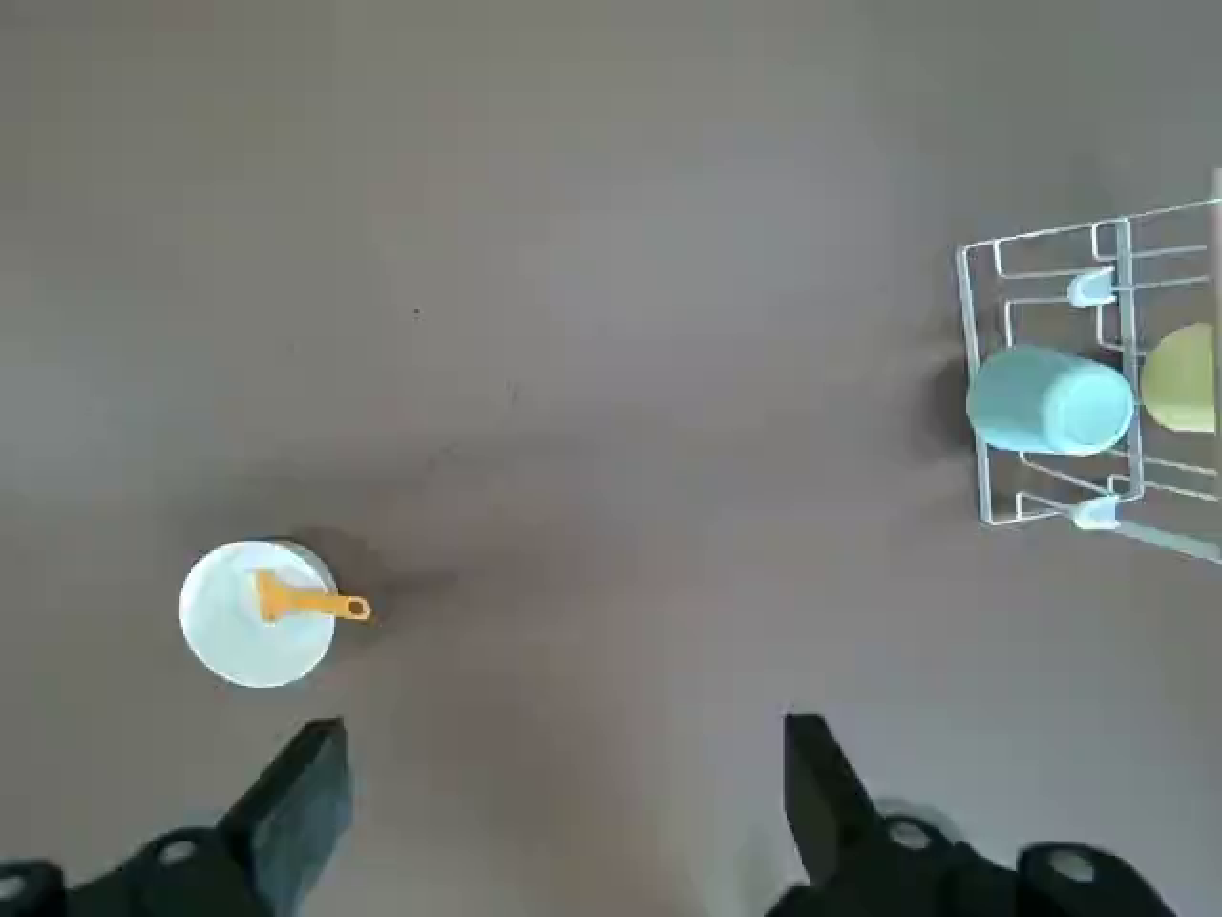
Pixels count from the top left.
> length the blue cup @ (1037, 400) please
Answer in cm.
11 centimeters
